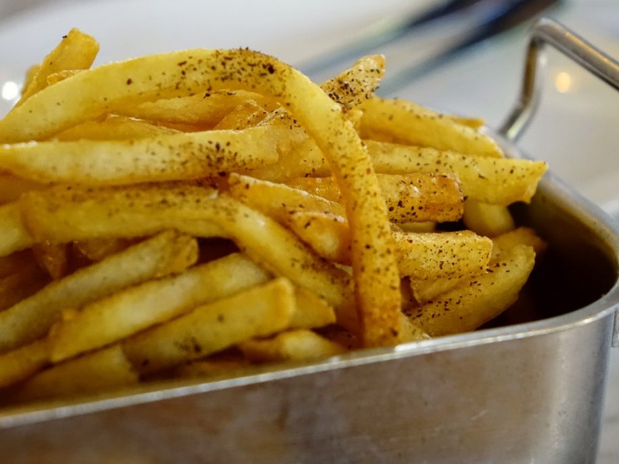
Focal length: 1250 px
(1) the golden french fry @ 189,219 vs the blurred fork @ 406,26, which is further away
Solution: The blurred fork.
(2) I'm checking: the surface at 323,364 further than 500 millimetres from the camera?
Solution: No.
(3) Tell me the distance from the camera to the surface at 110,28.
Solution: 539 millimetres.
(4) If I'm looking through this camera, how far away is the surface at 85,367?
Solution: 227 millimetres.
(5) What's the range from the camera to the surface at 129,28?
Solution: 541 millimetres.
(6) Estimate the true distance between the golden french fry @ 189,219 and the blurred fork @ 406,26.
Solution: 308 millimetres.
